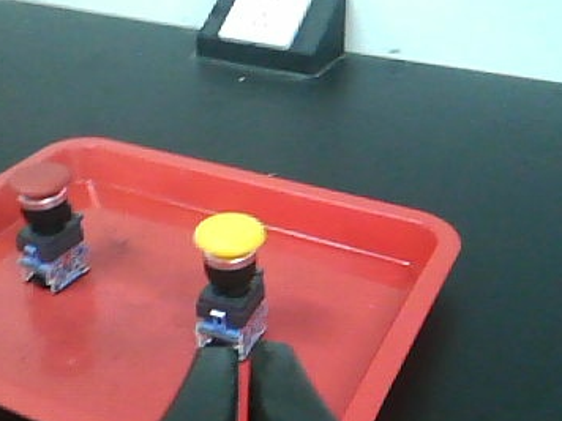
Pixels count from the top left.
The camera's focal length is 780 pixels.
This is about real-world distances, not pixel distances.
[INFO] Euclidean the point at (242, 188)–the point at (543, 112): 33.8 cm
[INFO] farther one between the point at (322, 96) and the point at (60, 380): the point at (322, 96)
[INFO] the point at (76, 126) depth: 72.5 cm
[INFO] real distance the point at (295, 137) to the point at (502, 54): 26.7 cm
